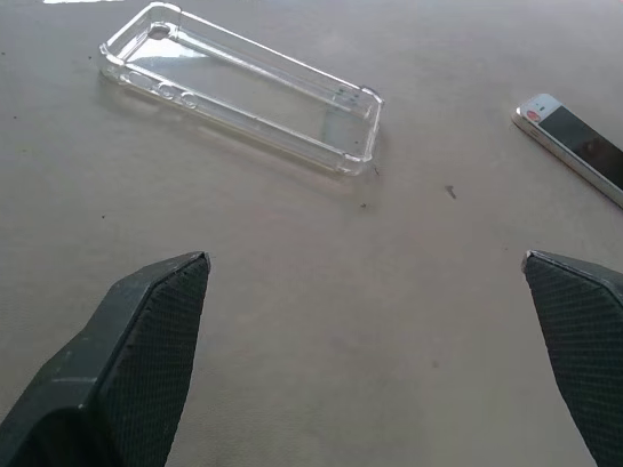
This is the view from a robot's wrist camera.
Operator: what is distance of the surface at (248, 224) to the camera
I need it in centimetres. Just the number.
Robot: 17.6
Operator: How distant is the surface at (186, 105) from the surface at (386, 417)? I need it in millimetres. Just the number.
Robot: 156
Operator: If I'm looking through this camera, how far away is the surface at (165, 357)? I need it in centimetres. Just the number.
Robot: 7.5
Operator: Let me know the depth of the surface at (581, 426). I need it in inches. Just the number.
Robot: 3.0
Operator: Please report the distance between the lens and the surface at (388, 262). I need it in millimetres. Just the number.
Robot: 185
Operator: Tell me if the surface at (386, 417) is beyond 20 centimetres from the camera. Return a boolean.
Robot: False
